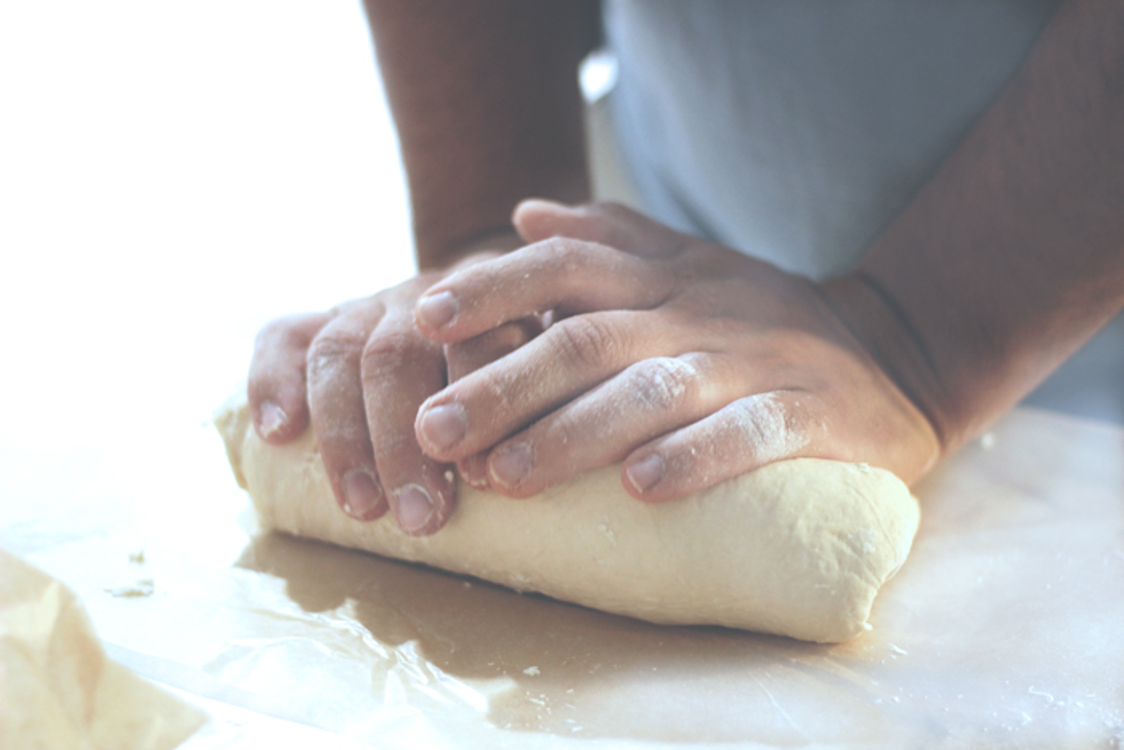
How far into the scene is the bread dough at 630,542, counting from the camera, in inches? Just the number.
13.5
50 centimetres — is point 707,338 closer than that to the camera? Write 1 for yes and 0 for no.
1
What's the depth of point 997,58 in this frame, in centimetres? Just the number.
44.1
